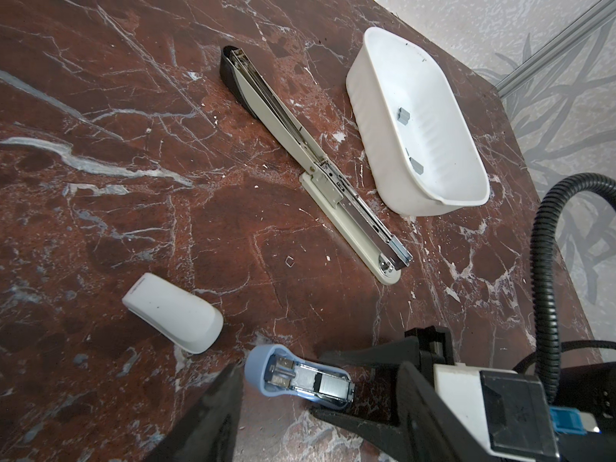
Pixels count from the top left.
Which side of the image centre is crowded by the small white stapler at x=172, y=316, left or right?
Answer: left
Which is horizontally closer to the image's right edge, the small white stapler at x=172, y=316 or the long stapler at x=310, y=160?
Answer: the long stapler
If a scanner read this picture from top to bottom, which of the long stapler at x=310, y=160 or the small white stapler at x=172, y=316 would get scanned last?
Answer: the small white stapler
